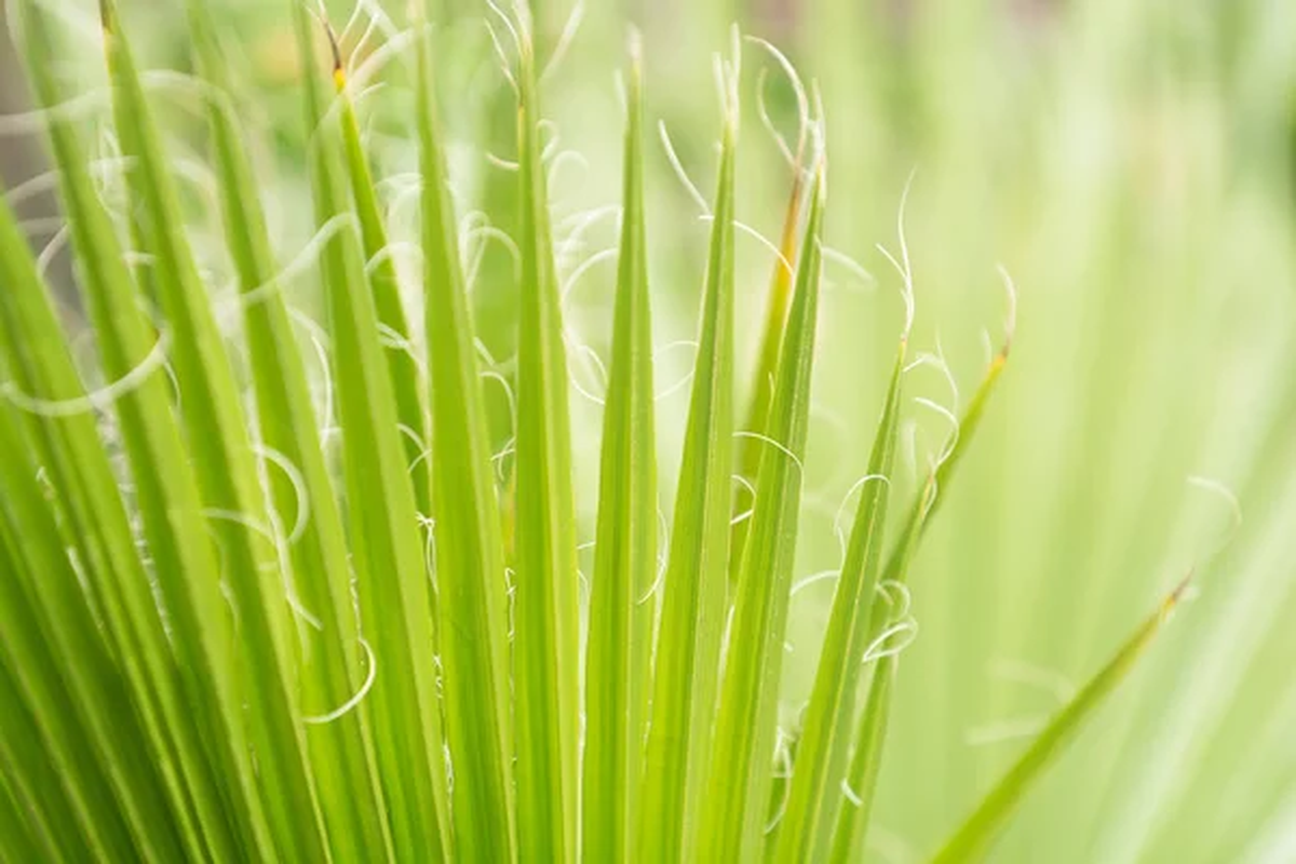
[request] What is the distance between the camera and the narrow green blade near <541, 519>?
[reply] Looks like 0.555 m.
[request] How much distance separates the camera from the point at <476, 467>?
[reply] Approximately 0.544 m.
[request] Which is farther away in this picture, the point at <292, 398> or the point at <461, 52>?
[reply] Farther: the point at <461, 52>
